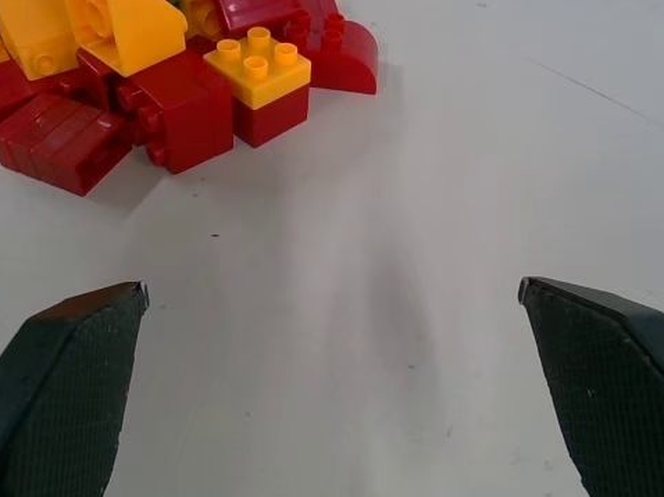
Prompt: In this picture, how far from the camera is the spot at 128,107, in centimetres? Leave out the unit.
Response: 18.8

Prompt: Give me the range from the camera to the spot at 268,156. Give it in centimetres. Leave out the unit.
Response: 21.3

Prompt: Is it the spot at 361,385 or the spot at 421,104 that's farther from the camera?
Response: spot at 421,104

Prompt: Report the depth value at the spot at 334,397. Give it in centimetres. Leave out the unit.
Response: 14.9

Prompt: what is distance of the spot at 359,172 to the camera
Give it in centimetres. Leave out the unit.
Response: 20.7

